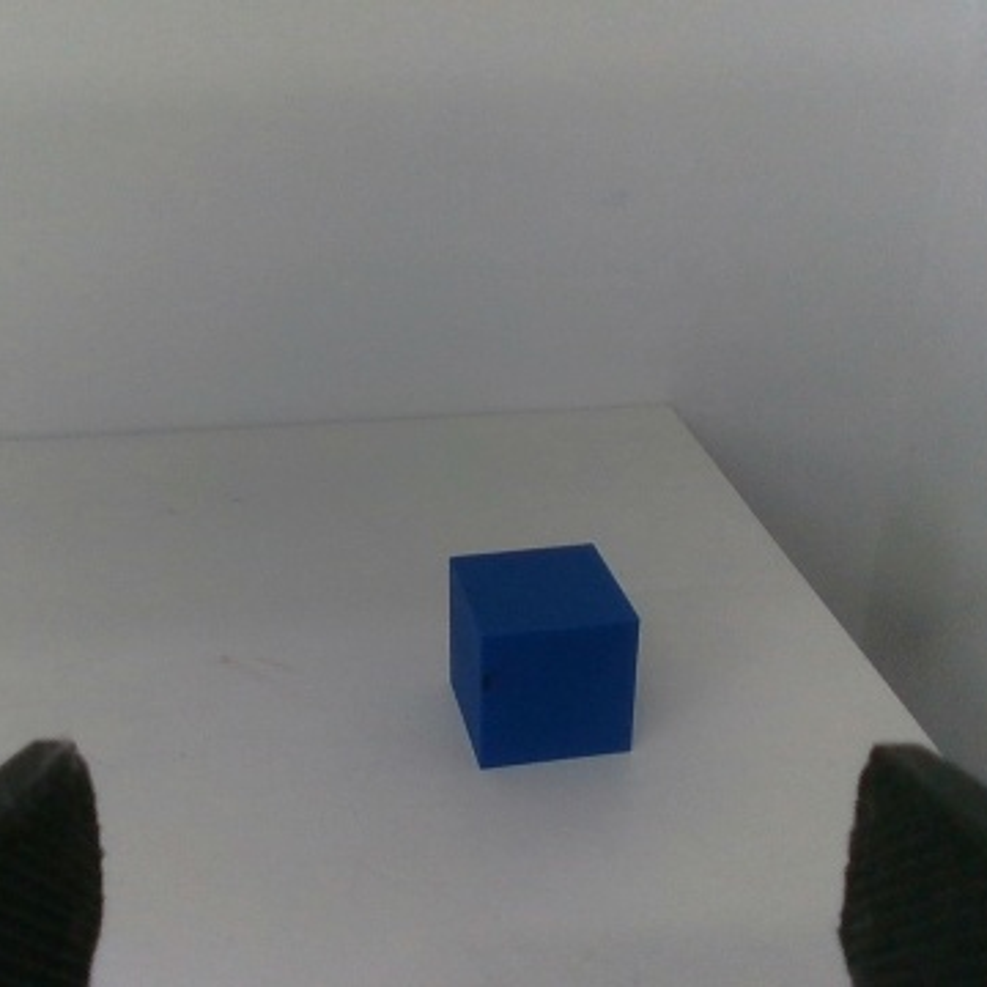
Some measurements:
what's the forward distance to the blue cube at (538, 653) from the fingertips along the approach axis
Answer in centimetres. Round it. approximately 24 cm
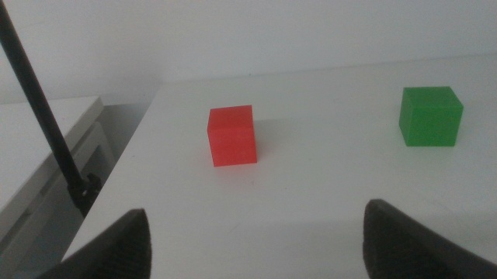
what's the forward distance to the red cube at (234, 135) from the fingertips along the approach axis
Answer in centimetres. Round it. approximately 27 cm
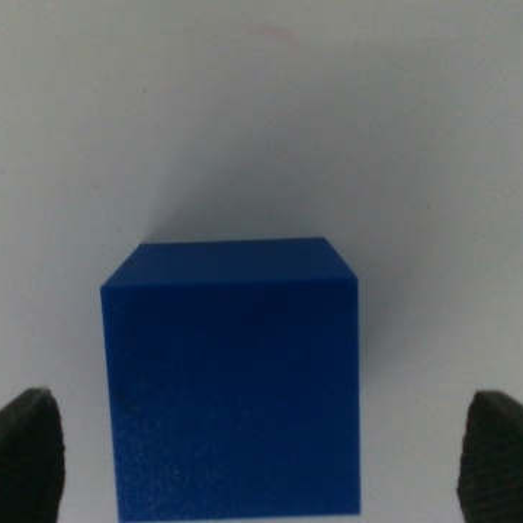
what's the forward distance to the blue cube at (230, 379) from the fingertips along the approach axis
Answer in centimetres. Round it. approximately 2 cm
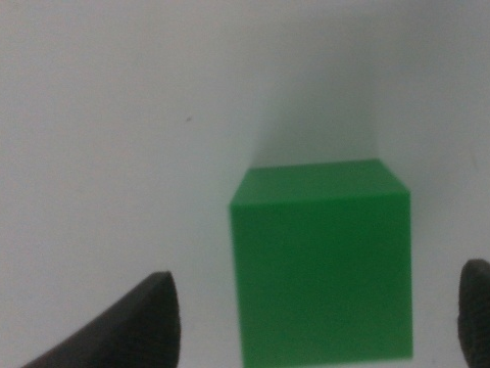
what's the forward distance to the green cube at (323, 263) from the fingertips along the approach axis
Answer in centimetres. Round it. approximately 1 cm
